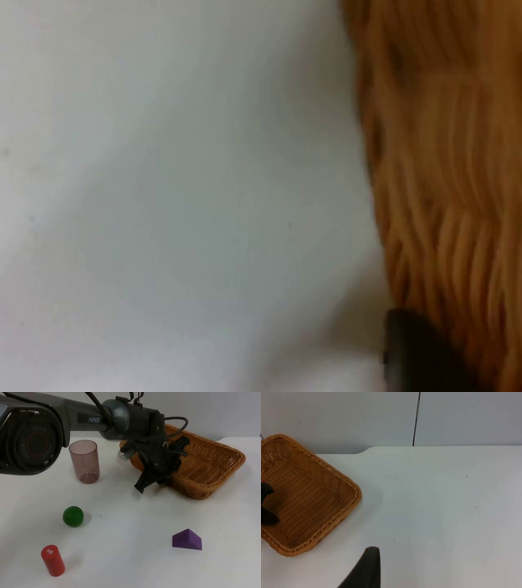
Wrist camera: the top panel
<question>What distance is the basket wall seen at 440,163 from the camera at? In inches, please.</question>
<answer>Roughly 3.9 in</answer>
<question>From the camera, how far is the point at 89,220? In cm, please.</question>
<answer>Roughly 9.3 cm</answer>
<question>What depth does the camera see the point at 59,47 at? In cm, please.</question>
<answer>Roughly 8.5 cm</answer>
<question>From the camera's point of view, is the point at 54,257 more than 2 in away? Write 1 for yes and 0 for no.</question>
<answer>1</answer>
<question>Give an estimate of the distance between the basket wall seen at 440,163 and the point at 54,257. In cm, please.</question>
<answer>Roughly 7.5 cm</answer>
